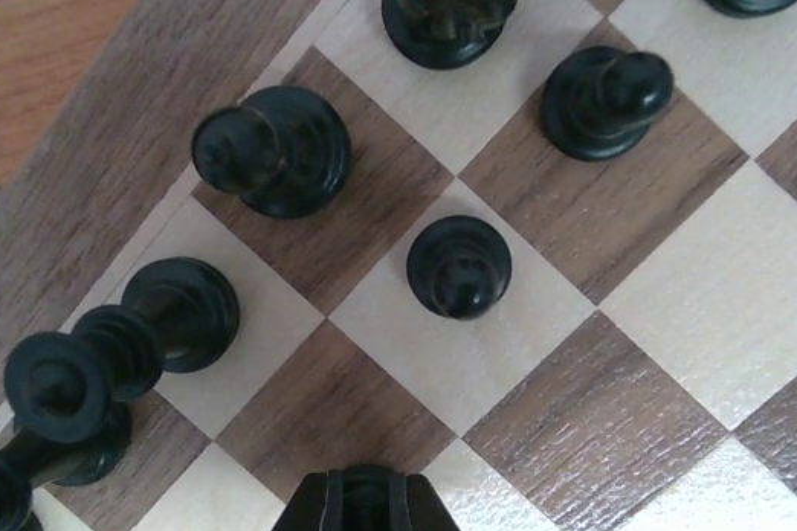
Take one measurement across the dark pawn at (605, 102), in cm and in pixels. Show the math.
Physical size ~ 1.5 cm
Opposite edges: (597, 161), (614, 49)
Apparent size = sqrt((614 - 597)**2 + (161 - 49)**2) = 113 px
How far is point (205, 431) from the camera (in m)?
0.104
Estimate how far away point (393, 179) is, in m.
0.093
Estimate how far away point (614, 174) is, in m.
0.089
